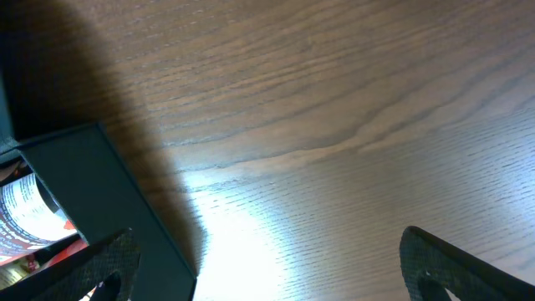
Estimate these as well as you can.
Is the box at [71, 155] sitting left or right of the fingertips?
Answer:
left
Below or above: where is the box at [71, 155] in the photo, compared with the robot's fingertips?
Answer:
above
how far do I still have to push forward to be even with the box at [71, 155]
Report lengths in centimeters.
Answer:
9.5
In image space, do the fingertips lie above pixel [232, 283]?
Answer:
yes
